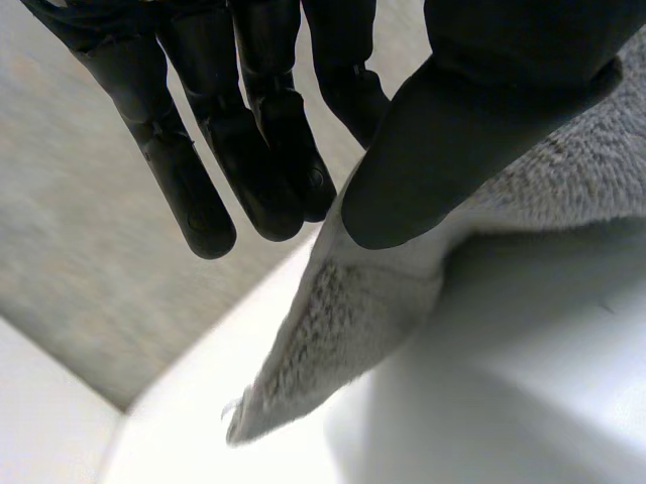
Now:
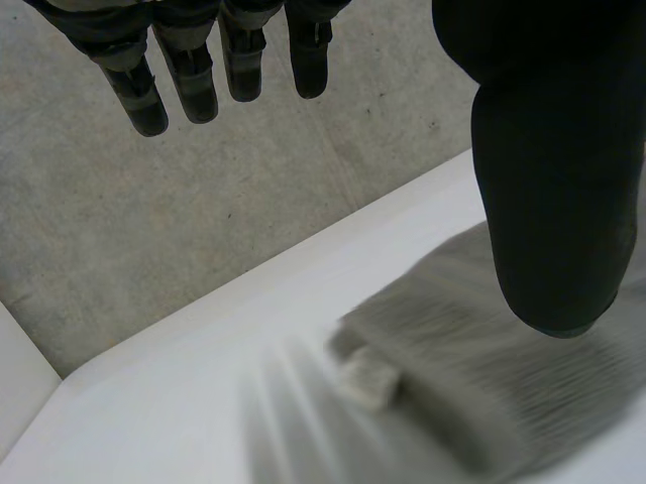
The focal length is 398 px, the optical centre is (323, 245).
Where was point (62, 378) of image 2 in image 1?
[122, 411]
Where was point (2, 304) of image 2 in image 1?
[47, 353]
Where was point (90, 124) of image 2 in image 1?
[85, 152]
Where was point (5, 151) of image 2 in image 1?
[9, 200]
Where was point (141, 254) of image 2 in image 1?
[170, 272]
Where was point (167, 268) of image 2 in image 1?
[199, 280]
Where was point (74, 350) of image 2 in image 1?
[128, 383]
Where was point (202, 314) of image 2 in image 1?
[247, 317]
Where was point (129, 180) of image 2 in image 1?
[139, 200]
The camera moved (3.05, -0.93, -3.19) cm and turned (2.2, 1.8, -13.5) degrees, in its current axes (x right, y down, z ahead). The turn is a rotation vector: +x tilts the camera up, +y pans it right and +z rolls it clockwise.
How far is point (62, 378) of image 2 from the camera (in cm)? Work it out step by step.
Match in image 1: (122, 411)
Lens distortion: small
With the camera's turn undone = (122, 411) rotated by (-2.2, -1.8, 13.5) degrees = (67, 377)
Parallax in x = 67 − 62 = 5 px, too small to triangulate
Depth by eye ≈ 63.3 cm
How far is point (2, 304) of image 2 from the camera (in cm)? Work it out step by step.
Match in image 1: (47, 353)
Lens distortion: small
With the camera's turn undone = (47, 353) rotated by (-2.2, -1.8, 13.5) degrees = (6, 301)
Parallax in x = 6 − 2 = 4 px, too small to triangulate
Depth by eye ≈ 59.2 cm
